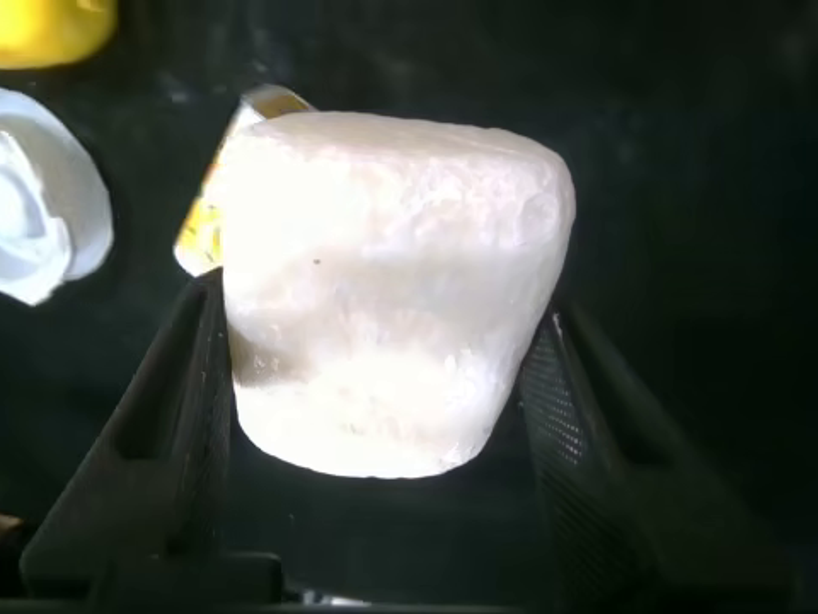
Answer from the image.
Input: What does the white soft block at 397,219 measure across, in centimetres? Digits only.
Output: 6.2
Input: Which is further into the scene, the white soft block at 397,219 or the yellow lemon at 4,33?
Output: yellow lemon
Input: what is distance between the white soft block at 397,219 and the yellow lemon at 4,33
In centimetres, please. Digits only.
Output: 19.1
